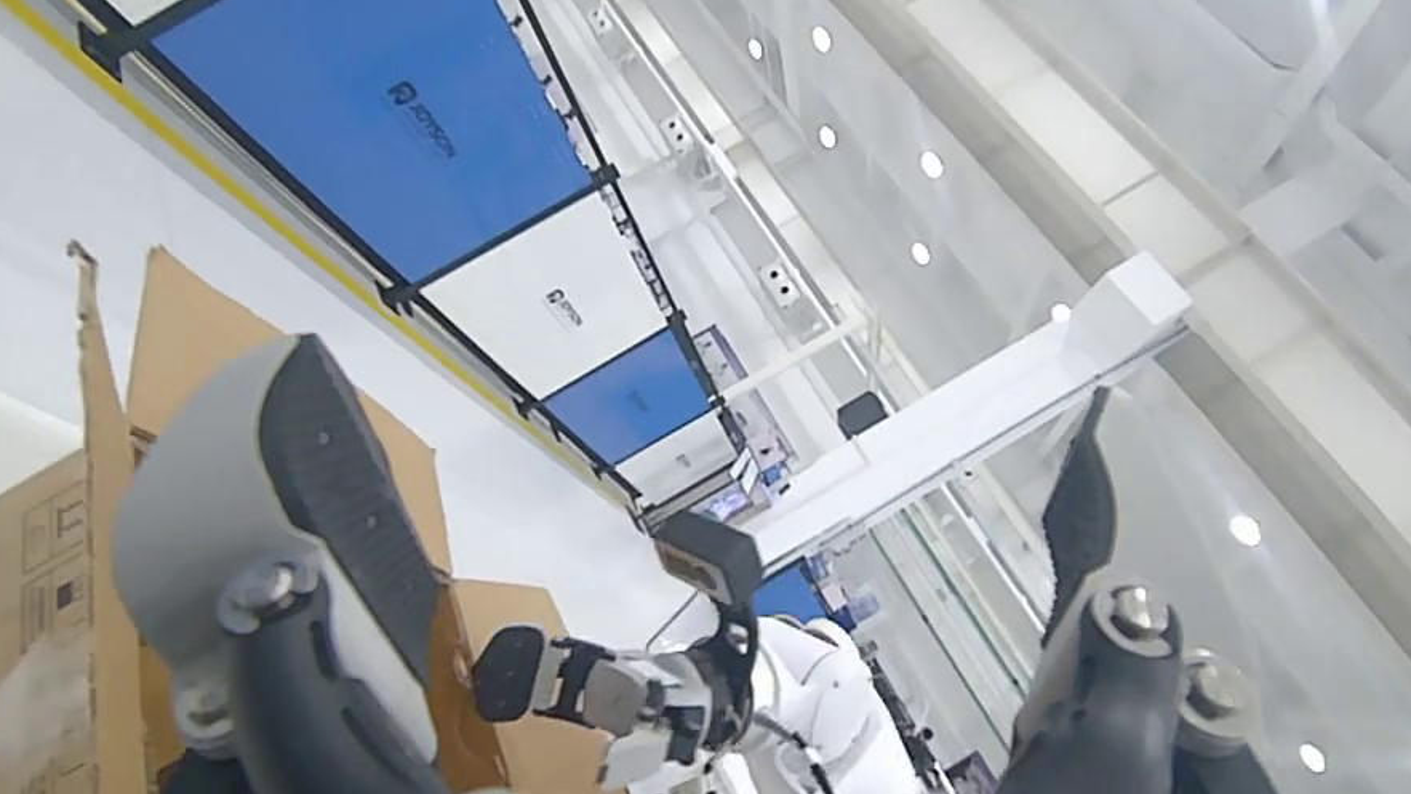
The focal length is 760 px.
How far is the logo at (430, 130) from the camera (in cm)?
284.4
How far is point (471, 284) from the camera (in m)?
3.63
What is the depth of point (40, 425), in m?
0.51
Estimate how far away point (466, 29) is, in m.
2.60
